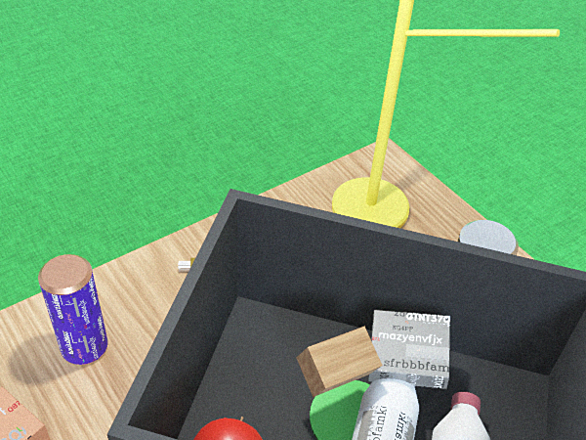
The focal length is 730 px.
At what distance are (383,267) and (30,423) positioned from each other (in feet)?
1.264

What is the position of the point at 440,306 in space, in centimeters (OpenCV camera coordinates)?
(16.3, 9.5, 81.0)

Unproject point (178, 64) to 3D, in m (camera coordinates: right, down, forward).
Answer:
(-0.390, -0.530, 2.503)

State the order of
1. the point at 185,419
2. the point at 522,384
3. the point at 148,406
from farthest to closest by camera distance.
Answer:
the point at 522,384 > the point at 185,419 > the point at 148,406

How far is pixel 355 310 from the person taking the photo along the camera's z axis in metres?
0.855

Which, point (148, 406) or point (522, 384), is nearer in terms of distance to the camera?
point (148, 406)

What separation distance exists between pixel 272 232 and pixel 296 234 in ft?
0.092

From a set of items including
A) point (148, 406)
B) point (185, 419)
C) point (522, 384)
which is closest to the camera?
point (148, 406)

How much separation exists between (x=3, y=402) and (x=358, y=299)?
38.7cm

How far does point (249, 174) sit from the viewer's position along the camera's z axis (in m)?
2.136

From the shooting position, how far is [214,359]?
83.5 centimetres

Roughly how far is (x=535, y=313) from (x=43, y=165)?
5.504ft

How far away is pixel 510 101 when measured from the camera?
245.3 cm

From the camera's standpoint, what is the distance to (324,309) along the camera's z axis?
0.870 m

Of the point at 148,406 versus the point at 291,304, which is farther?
the point at 291,304

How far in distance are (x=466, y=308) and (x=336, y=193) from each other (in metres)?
0.287

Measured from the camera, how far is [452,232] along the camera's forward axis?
998 millimetres

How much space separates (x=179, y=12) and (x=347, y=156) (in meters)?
1.844

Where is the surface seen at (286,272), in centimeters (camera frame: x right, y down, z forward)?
(-0.7, 6.0, 84.2)

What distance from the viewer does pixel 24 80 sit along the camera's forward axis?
7.855 ft

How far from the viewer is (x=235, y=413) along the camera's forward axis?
78.9 cm

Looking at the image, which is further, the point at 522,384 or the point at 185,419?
the point at 522,384

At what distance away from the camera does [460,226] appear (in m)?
1.007
